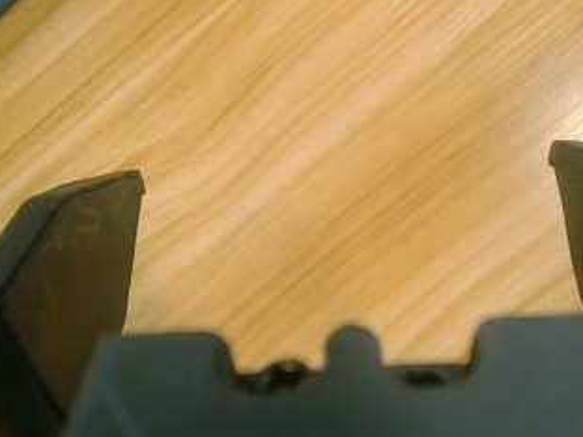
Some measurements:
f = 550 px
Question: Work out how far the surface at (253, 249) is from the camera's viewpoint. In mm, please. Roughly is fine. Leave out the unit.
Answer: 275

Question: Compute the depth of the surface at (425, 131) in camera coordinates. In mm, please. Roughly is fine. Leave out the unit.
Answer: 258

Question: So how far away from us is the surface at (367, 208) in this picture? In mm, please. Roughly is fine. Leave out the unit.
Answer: 264

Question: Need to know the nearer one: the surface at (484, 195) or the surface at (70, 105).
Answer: surface at (484, 195)

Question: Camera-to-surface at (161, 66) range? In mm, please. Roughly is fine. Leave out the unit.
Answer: 286

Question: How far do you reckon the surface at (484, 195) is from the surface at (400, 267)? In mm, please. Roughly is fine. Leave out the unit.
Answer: 52

